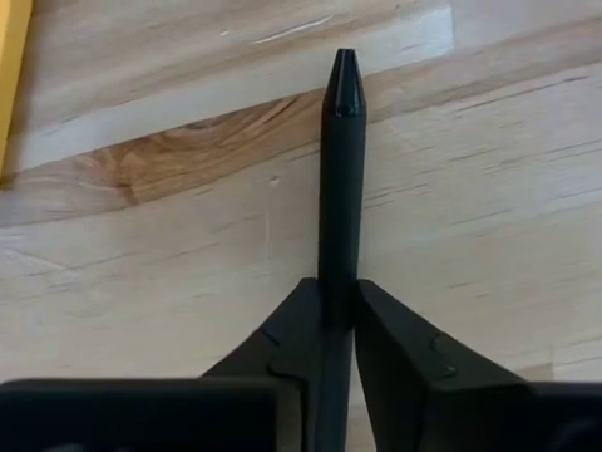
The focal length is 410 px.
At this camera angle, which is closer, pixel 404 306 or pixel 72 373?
pixel 404 306

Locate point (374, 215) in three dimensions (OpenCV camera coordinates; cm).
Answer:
(1.8, -0.3, 10.1)

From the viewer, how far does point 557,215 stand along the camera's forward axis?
0.331 ft

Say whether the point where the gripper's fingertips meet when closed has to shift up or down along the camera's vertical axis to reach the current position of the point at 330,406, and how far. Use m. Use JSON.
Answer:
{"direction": "down", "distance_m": 0.029}

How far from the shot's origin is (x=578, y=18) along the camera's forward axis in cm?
8.4

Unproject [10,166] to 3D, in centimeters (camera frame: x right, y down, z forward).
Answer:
(-6.9, -1.4, 9.7)

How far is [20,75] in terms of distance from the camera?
0.291 feet

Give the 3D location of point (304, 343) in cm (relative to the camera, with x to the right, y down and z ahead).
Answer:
(0.1, 2.0, 6.9)

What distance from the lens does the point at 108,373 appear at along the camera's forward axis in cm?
12.1

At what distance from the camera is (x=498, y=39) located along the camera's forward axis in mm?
85

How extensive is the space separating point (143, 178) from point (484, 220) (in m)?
0.085

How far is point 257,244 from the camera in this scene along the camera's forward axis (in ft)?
0.342

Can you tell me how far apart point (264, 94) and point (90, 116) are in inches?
1.55

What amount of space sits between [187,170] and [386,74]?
5.0cm

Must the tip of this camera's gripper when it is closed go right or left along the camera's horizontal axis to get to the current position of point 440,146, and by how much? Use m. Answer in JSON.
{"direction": "right", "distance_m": 0.021}

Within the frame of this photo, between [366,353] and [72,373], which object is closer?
[366,353]

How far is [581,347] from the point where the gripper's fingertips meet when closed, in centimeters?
7.3

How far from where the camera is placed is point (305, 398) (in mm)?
60

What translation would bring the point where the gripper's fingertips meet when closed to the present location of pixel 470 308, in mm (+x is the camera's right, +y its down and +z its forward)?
(36, 3, 2)

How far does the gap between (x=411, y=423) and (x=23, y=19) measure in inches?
4.21

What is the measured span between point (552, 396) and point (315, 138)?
0.071 m

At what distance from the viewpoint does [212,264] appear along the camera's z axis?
10.6 centimetres

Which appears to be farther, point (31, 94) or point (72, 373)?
point (72, 373)

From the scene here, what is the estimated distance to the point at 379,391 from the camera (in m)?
0.082

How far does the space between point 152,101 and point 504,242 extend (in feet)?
0.304
